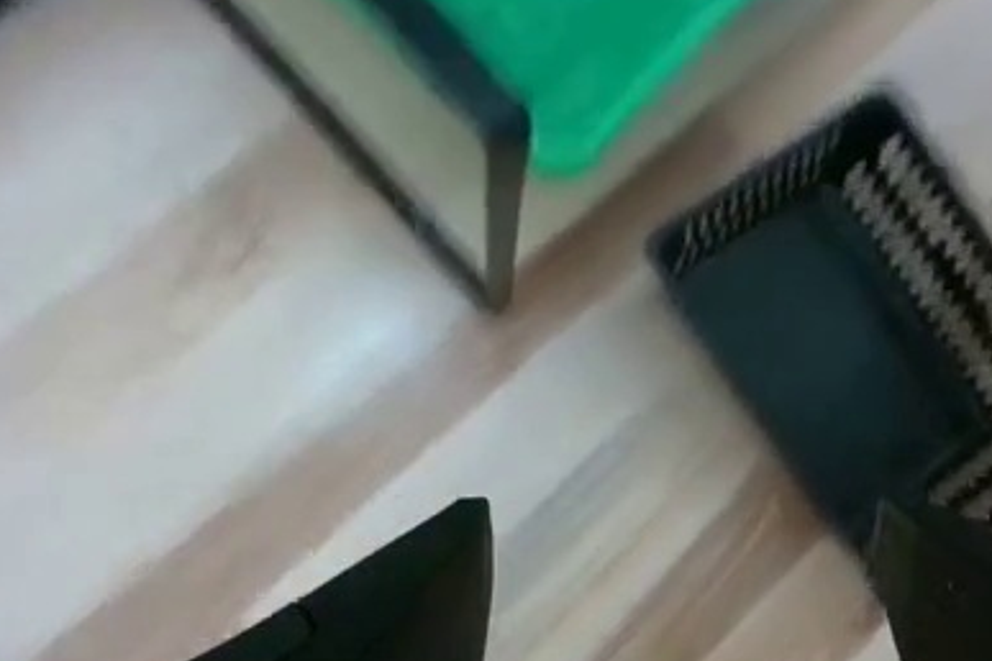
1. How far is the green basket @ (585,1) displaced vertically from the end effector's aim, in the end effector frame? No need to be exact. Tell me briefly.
Estimate: 84 mm up.
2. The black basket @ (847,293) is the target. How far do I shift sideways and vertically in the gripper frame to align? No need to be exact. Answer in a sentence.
Shift 90 mm right and 25 mm down.
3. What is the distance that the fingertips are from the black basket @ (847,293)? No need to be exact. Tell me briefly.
approx 264 mm
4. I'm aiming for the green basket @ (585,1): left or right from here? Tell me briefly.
Confirmed: left.
